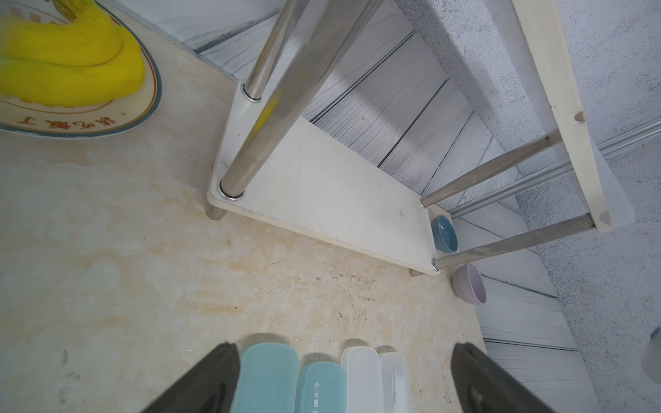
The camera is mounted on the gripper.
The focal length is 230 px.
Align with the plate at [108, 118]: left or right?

left

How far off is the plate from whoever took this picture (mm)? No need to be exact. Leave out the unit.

256

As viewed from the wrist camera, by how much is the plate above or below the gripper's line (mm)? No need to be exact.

66 up

